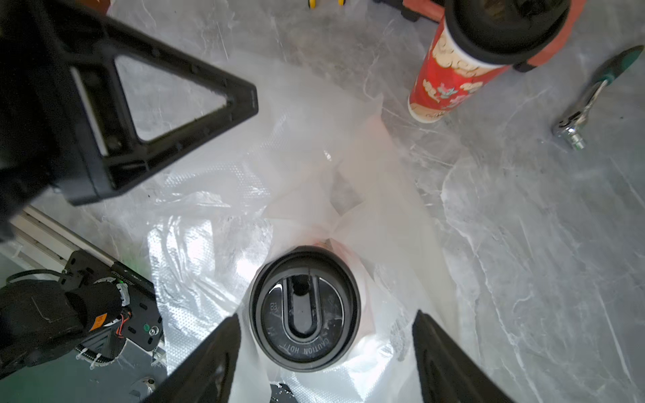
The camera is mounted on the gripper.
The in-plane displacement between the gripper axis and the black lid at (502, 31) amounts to 0.131 metres to the right and 0.118 metres up.
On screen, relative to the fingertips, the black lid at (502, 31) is higher.
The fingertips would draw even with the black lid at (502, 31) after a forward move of 0.138 metres.
